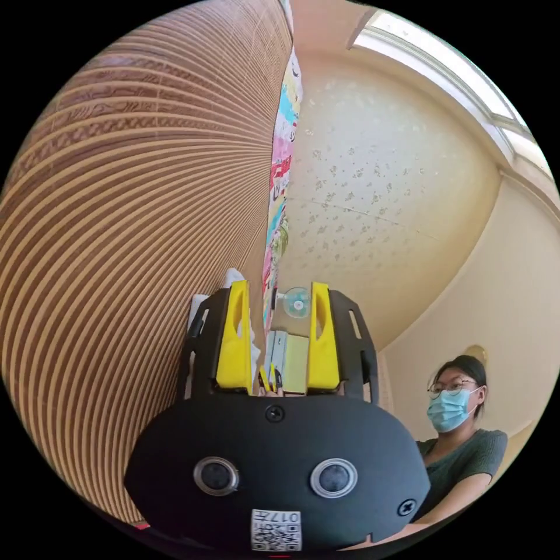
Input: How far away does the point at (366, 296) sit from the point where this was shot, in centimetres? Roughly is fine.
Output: It's 224 centimetres away.
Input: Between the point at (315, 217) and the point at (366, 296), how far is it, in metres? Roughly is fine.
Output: 1.42 metres
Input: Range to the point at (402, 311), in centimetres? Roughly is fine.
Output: About 238 centimetres from the camera.
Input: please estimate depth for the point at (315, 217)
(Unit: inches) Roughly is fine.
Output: About 61 inches.
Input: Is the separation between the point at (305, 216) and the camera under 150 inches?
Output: yes
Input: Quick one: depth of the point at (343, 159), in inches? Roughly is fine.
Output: 44 inches or so.
